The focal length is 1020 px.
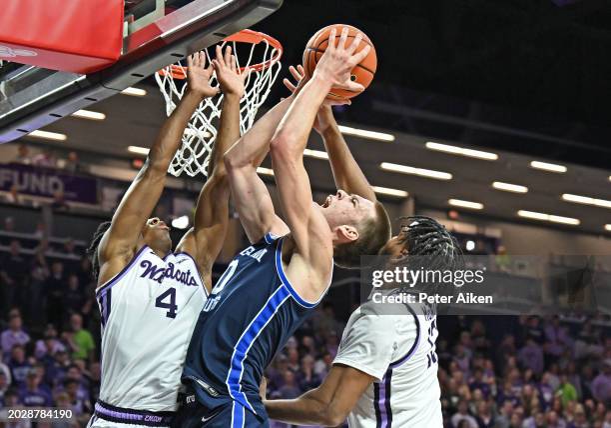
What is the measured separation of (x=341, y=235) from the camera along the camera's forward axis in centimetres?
399

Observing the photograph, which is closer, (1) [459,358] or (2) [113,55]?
(2) [113,55]

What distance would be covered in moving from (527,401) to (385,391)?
1123 cm

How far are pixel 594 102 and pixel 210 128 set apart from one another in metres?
12.7

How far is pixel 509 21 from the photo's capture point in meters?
15.6

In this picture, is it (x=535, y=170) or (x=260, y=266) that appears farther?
(x=535, y=170)

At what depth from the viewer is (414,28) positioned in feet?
50.4

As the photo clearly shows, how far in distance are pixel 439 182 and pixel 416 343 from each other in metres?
16.9

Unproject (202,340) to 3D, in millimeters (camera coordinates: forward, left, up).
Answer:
(3750, 379, -463)

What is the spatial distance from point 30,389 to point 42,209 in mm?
5587

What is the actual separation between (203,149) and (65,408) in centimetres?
604

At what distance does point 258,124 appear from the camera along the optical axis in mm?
4070

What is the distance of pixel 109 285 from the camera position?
4344 millimetres

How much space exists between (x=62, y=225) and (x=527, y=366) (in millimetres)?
7769

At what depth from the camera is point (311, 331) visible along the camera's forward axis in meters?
16.0

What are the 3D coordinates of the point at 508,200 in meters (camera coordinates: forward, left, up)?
(22.03, -4.37, 0.29)

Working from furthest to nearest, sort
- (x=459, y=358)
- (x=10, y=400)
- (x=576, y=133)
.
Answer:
(x=576, y=133) > (x=459, y=358) > (x=10, y=400)

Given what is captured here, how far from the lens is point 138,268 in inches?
172

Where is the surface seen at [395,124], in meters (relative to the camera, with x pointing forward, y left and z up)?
(17.77, -1.57, 1.55)

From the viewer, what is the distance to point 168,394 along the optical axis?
4.18 metres

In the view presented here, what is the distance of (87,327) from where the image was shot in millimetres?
13812

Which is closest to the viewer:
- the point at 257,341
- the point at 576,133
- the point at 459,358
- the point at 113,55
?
the point at 257,341

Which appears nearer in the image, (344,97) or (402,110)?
(344,97)
